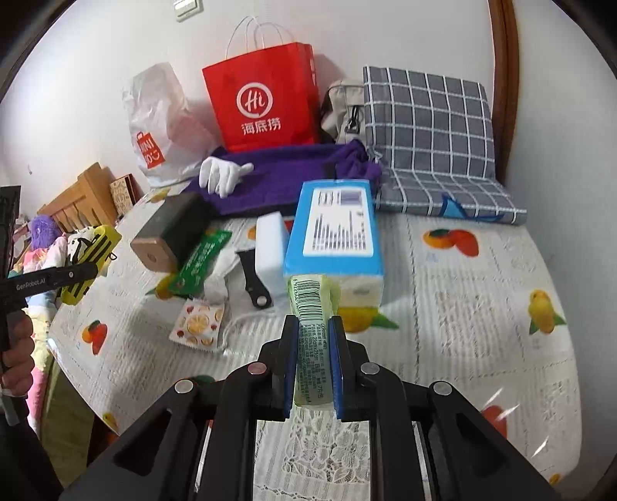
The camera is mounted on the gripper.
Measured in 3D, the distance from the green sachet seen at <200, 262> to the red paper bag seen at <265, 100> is 366 mm.
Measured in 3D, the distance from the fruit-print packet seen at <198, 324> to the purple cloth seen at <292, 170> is 352 mm.
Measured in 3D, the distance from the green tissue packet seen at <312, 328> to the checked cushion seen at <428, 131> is 419 mm.
